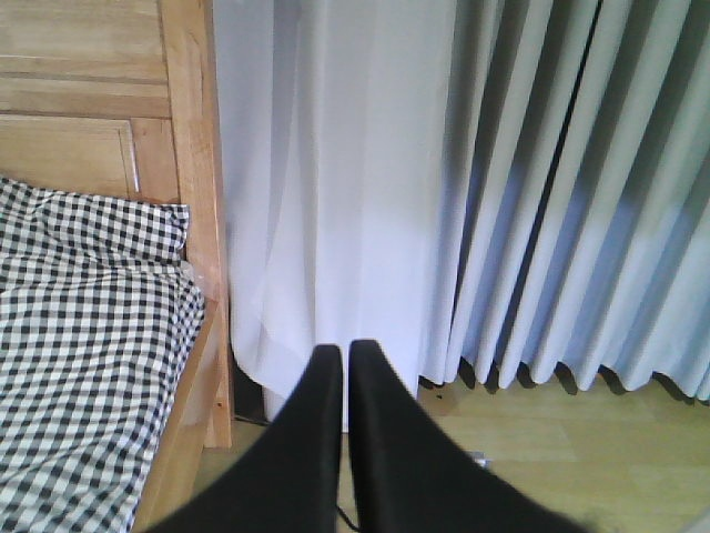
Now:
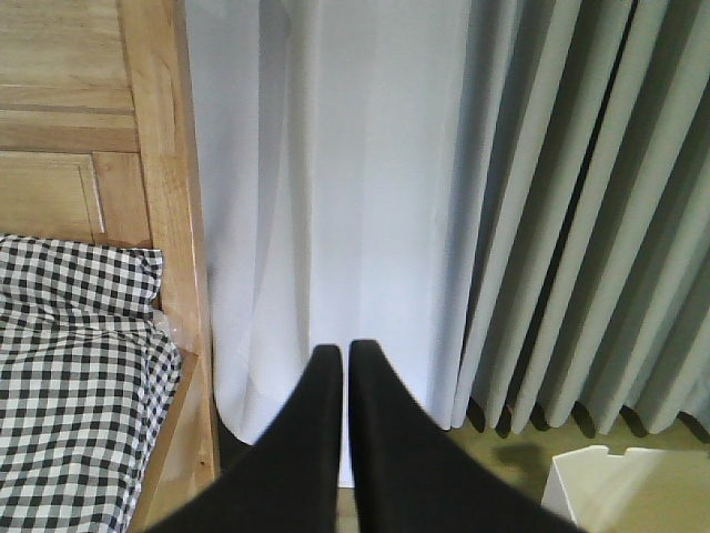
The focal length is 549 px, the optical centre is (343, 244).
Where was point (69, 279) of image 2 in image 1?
[109, 228]
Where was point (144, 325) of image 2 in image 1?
[174, 270]
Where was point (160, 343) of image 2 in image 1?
[187, 286]
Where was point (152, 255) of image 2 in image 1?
[180, 210]
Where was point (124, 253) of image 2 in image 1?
[156, 208]
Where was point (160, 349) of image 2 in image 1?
[187, 290]
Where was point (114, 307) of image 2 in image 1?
[148, 253]
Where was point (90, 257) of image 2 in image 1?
[127, 210]
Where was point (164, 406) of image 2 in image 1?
[193, 336]
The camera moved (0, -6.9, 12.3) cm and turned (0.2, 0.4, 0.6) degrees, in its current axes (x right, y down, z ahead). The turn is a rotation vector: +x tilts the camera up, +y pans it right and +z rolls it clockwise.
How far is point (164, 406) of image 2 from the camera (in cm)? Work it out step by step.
Match in image 1: (193, 336)
Lens distortion: small
With the camera's turn undone = (193, 336) rotated by (-0.2, -0.4, -0.6) degrees = (190, 340)
Shift in y = 340 - 406 = -66 px
Pixels from centre = 340 - 244 = 96 px
Depth = (focal length × move down - pixels from centre × move ahead) / shift = (549 × (-6.9) - 96 × 12.3) / (-66) = (-3788.1 - 1180.8) / (-66) = -4968.9 / (-66) = 75.3 cm
